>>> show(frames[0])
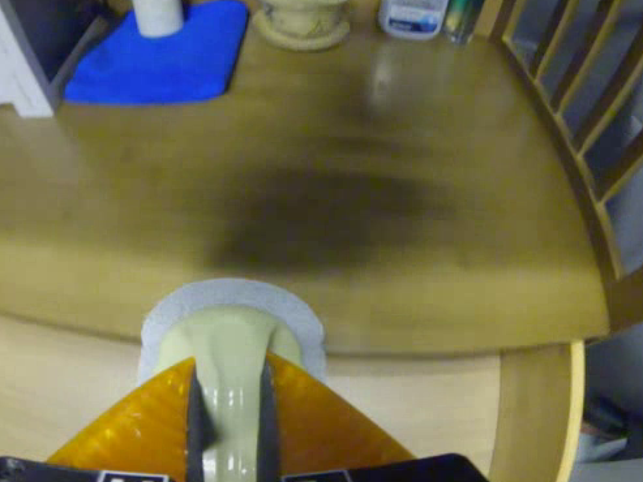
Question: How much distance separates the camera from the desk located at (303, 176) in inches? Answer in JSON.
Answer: {"answer_in": 10.5}

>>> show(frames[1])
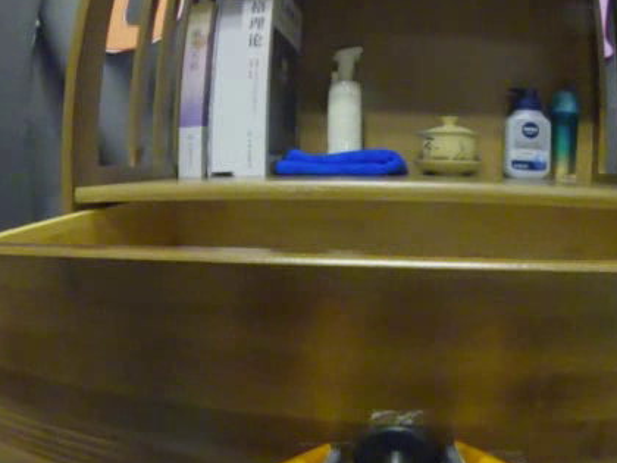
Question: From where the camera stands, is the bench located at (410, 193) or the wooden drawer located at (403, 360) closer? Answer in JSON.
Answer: {"answer": "wooden drawer"}

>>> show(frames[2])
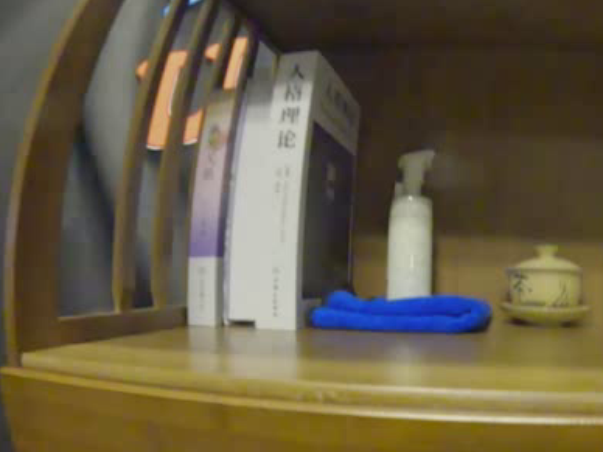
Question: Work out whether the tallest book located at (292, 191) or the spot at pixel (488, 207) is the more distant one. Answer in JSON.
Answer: {"answer": "spot at pixel (488, 207)"}

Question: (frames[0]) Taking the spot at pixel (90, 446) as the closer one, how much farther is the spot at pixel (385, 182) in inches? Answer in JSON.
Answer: {"answer_in": 7.6}

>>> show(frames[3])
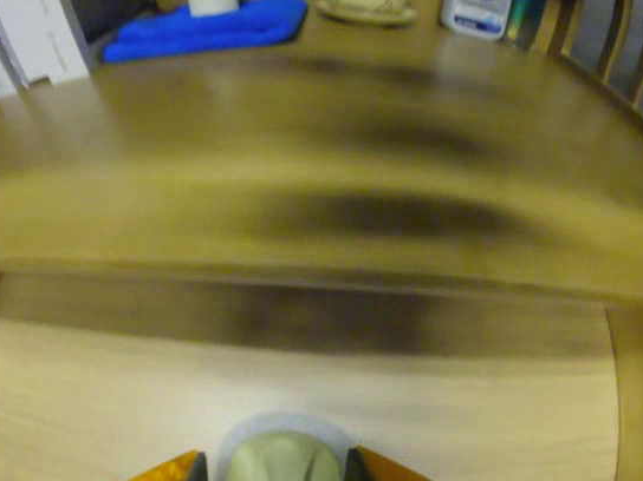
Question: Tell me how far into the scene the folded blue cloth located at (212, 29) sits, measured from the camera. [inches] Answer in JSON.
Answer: {"answer_in": 8.5}

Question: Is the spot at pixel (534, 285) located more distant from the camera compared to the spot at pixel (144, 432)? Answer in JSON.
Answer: {"answer": false}

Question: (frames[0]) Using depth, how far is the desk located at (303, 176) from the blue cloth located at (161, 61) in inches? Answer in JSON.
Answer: {"answer_in": 6.5}

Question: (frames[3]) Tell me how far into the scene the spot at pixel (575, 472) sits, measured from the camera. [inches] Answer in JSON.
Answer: {"answer_in": 5.7}

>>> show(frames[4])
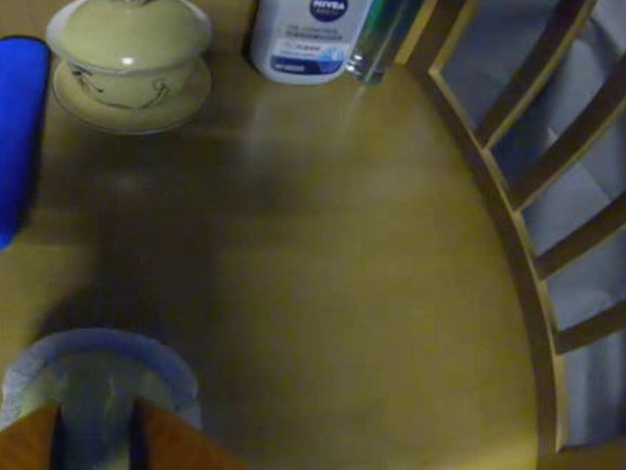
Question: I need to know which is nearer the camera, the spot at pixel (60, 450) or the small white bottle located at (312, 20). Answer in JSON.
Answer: {"answer": "spot at pixel (60, 450)"}

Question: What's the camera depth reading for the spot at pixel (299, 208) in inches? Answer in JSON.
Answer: {"answer_in": 9.3}

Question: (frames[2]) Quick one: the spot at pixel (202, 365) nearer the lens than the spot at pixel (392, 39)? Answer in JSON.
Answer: {"answer": true}

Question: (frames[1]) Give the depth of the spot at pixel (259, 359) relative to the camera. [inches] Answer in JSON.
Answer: {"answer_in": 5.3}

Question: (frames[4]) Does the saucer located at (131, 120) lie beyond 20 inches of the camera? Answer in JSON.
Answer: {"answer": false}

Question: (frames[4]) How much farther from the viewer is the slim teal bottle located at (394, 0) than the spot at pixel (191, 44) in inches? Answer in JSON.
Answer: {"answer_in": 2.0}

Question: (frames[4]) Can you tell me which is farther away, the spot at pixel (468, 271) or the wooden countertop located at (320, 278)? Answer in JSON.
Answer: {"answer": "spot at pixel (468, 271)"}

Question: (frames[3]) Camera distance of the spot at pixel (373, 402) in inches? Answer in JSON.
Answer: {"answer_in": 6.9}

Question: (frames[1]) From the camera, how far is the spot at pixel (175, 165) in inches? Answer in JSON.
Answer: {"answer_in": 20.7}

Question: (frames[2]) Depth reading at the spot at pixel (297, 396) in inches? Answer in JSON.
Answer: {"answer_in": 7.3}

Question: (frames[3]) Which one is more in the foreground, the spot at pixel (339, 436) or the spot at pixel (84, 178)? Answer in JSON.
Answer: {"answer": "spot at pixel (84, 178)"}

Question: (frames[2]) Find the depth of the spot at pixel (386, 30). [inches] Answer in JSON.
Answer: {"answer_in": 20.9}

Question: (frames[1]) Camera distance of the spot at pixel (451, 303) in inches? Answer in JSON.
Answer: {"answer_in": 4.9}

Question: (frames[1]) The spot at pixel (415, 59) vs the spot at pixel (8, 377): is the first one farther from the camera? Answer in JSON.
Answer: {"answer": true}

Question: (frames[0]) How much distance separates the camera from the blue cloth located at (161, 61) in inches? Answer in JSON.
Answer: {"answer_in": 11.4}

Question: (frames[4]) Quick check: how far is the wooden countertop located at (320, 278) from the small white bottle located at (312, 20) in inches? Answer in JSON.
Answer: {"answer_in": 6.2}

